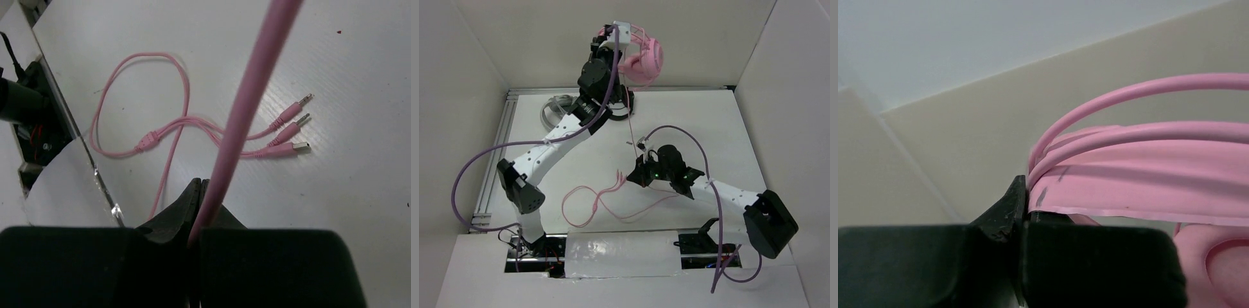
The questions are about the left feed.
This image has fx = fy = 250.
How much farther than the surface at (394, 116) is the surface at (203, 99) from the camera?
by 83 mm

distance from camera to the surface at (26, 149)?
424 mm.

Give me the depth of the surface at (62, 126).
385 mm.

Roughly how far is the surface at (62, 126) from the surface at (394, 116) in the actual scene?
Around 420 mm, point to point.

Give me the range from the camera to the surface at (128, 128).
333 mm, roughly.

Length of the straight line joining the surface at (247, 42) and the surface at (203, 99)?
I get 79 mm.

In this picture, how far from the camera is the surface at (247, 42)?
Estimated at 276 mm.

